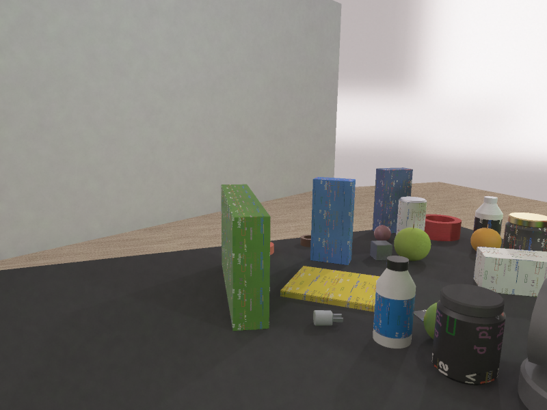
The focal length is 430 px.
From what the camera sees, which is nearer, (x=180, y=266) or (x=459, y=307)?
(x=459, y=307)

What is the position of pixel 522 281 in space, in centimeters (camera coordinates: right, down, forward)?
(45.4, 13.9, 78.8)

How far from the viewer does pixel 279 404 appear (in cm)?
48.4

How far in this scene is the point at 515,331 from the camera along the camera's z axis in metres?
0.658

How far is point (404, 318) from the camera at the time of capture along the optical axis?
1.957ft

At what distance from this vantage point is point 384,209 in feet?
3.889

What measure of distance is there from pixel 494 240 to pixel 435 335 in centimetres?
55.4

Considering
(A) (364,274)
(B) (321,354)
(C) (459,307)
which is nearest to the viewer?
(C) (459,307)

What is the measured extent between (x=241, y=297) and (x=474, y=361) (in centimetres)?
31.5

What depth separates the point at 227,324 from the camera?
0.666 m

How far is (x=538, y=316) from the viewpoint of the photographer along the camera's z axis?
1.506 ft

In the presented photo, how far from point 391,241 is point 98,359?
0.786 metres

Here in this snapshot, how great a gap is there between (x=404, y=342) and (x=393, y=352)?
2.3 centimetres

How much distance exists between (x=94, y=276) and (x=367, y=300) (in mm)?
528

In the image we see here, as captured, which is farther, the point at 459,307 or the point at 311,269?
the point at 311,269

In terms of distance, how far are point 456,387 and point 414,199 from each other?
0.602 meters

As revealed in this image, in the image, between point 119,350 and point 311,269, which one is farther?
point 311,269

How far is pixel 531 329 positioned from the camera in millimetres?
462

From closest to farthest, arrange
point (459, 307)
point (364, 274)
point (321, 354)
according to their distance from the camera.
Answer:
1. point (459, 307)
2. point (321, 354)
3. point (364, 274)

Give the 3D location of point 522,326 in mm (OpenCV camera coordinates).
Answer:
(388, 190, 676)

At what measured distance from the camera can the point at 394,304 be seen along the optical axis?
1.945 feet

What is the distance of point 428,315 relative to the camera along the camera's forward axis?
617mm

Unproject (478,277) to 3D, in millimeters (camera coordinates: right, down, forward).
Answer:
(396, 141, 836)
